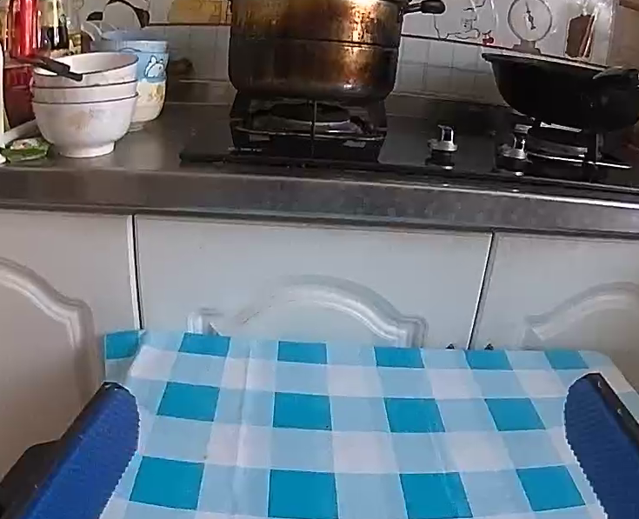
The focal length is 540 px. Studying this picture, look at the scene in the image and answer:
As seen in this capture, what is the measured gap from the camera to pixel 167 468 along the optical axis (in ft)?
1.392

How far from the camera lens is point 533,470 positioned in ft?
1.484

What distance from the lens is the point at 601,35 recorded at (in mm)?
990

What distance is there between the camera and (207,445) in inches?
18.05

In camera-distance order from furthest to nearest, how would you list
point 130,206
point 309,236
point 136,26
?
point 136,26 → point 309,236 → point 130,206

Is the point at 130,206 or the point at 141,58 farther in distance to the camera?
the point at 141,58

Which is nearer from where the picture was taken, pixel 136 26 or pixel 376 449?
pixel 376 449

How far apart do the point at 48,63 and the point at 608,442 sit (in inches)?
24.01

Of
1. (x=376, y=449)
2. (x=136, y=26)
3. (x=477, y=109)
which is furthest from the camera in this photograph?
(x=477, y=109)

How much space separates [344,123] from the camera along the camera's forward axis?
75.0 centimetres

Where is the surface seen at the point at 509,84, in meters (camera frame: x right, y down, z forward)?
(0.303, -0.279, 0.780)

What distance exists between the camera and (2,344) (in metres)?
0.627

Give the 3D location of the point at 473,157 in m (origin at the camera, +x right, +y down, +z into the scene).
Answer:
(0.199, -0.131, 0.661)

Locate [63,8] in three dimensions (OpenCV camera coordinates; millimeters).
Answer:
(-414, -393, 711)

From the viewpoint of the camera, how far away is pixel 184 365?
0.566 m

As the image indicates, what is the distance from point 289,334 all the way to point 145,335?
17.3 cm

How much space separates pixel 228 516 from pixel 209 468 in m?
0.056

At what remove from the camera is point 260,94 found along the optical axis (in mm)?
704

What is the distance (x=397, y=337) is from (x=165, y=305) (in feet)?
0.931

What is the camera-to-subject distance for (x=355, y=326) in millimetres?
637

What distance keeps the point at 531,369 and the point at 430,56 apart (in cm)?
67.9

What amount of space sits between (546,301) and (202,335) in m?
0.434

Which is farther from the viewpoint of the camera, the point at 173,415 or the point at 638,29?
the point at 638,29
